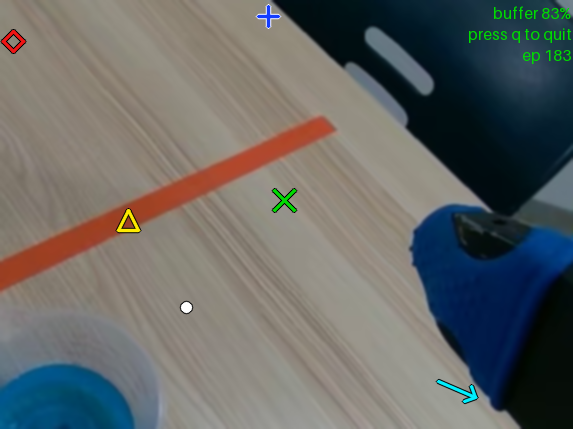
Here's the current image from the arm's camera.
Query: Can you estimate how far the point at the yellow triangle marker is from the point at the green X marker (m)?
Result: about 0.125 m
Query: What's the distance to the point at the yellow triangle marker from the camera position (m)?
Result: about 0.447 m
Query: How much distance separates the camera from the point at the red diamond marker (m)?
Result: about 0.512 m
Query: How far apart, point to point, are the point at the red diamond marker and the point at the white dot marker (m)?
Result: about 0.280 m
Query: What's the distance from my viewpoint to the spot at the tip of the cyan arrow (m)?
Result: about 0.452 m
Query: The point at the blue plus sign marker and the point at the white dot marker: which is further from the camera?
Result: the point at the blue plus sign marker
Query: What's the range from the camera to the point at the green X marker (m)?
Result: about 0.502 m
